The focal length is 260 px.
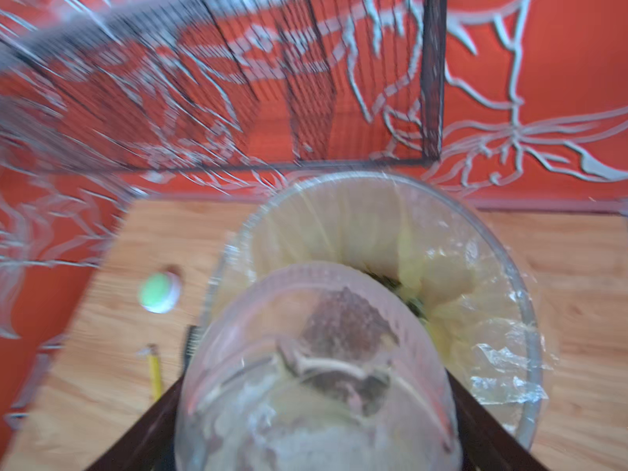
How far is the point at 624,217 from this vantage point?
414 mm

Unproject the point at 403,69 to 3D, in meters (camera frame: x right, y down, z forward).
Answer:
(0.111, -0.191, 0.321)

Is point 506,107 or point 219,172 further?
point 219,172

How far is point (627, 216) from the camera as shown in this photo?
1.370 ft

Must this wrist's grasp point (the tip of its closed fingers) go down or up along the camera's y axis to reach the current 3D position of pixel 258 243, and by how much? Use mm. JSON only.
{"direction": "up", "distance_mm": 41}

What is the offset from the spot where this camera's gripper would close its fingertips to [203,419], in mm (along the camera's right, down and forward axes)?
(-28, -7, -32)

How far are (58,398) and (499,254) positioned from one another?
870mm

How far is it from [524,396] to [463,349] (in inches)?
1.45

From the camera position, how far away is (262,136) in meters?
0.486

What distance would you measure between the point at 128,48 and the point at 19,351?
0.697 m

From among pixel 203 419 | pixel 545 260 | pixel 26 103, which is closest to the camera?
pixel 203 419

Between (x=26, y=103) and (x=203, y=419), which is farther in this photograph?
(x=26, y=103)

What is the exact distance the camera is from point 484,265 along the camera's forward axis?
0.198 meters

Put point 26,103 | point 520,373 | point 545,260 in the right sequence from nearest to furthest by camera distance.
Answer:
point 520,373 → point 545,260 → point 26,103

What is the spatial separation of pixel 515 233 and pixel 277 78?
0.458m

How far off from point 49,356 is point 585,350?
1097mm

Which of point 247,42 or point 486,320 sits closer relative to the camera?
point 486,320

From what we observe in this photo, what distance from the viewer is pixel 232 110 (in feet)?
1.445

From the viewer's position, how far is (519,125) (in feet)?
1.176

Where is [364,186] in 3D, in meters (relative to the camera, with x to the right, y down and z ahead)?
(0.051, -0.046, 0.263)

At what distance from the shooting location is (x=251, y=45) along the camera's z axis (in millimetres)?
331

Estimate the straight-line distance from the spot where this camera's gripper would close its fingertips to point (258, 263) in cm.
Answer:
20.0

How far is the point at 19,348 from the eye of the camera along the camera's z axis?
24.40 inches

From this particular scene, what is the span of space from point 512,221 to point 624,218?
15.0 cm

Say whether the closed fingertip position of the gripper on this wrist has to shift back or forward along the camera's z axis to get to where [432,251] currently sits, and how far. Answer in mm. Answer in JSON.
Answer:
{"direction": "forward", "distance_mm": 153}

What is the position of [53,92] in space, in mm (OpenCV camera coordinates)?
(-486, -248, 491)

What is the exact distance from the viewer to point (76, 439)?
1.783ft
